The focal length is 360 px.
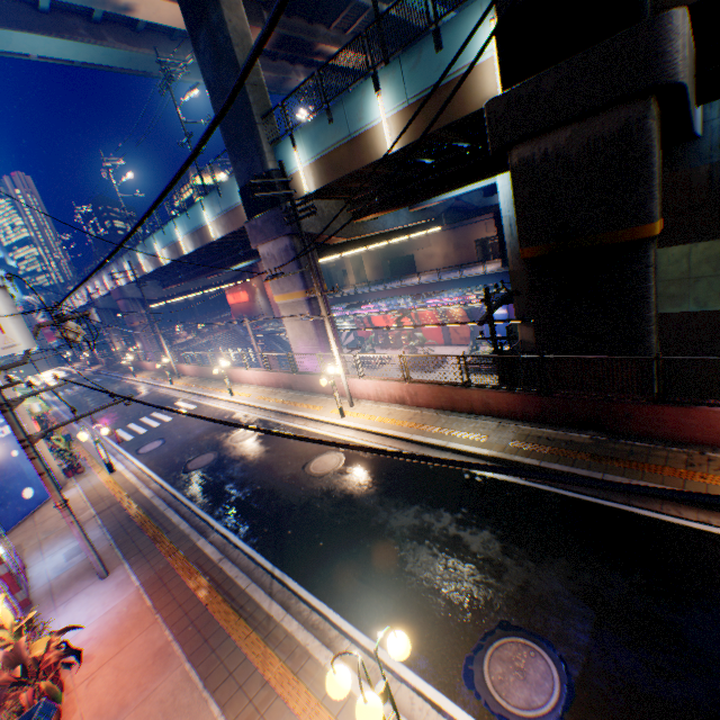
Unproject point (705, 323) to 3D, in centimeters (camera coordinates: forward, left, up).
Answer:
(1605, -1542, 163)

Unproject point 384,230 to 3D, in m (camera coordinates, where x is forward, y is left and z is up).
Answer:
(21.89, -1.47, 7.90)

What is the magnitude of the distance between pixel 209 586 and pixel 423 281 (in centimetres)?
4482

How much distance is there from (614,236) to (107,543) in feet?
55.1

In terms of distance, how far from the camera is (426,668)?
19.0 ft

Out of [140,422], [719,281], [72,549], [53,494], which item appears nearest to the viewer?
[53,494]

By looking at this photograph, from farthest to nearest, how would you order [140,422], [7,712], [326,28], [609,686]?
[326,28], [140,422], [7,712], [609,686]

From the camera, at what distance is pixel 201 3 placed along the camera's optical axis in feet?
51.8

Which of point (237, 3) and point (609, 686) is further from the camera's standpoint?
point (237, 3)

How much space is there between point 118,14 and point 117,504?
91.6 ft

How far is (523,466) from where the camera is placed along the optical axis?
9.59 m

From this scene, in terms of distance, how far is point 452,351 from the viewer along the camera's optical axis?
37812 millimetres

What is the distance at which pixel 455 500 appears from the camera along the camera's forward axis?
30.1ft

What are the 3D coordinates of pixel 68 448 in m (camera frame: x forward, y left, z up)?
(16.39, 13.29, -4.02)

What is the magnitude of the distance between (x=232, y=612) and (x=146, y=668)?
5.39ft

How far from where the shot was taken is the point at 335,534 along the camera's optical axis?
911 cm

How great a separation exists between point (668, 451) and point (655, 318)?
3.81m

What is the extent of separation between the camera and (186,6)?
16453mm

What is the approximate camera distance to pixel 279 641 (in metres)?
6.64

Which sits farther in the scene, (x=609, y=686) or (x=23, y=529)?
(x=23, y=529)

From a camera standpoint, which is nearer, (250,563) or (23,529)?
(250,563)

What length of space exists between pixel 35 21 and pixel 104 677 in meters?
33.3

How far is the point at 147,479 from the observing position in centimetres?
1472
